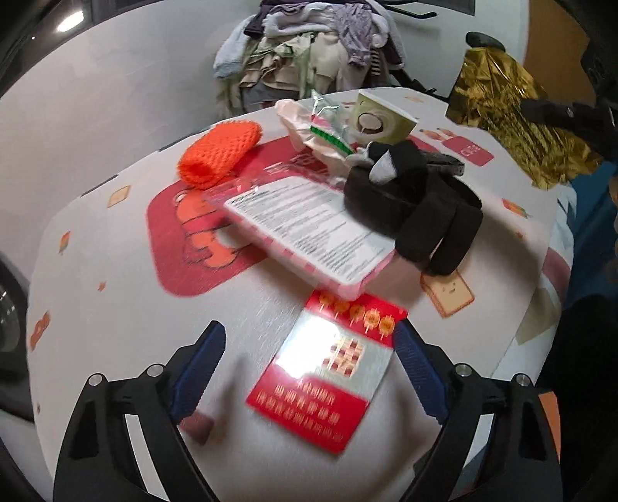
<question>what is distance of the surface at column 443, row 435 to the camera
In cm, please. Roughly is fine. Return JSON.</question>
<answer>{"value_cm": 4}</answer>
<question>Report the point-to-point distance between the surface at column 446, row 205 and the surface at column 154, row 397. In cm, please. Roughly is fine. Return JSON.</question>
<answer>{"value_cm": 18}</answer>
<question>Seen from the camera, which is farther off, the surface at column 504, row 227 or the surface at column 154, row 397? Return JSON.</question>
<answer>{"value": "surface at column 504, row 227"}</answer>
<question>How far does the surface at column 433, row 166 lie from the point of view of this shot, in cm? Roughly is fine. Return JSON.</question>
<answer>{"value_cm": 21}</answer>
